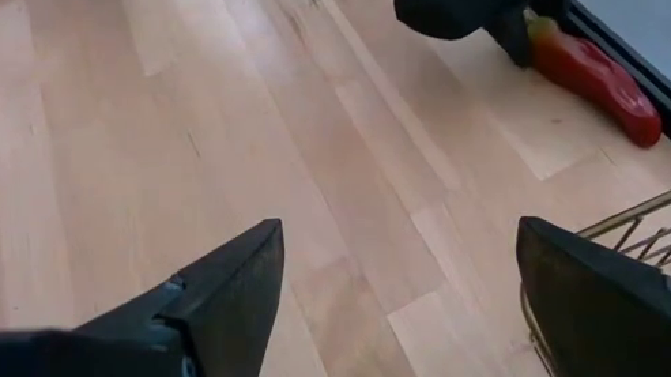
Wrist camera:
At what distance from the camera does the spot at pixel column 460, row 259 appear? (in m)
Approximately 0.288 meters.

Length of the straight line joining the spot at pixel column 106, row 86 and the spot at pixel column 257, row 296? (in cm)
Roughly 38.6 centimeters in a straight line.

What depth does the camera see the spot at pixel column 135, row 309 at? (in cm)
About 6.6 centimeters.

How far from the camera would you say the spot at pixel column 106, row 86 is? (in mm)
I'd estimate 404 millimeters.

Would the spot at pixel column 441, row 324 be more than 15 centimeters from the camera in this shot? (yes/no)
yes

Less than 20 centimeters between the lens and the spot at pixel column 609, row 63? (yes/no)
no

